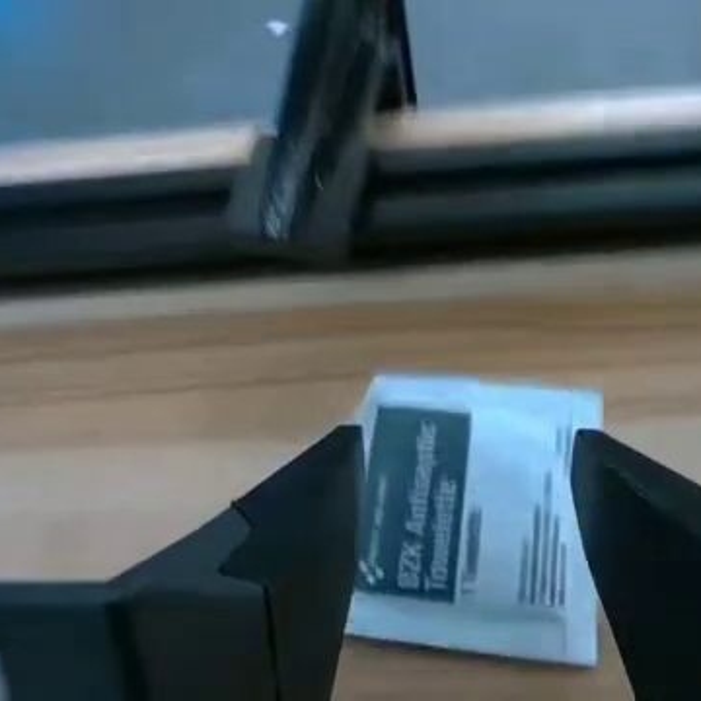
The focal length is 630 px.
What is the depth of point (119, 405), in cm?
14.3
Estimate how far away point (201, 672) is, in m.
0.04
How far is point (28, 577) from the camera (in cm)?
13.1
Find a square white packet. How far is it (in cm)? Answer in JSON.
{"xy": [476, 583], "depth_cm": 12.3}
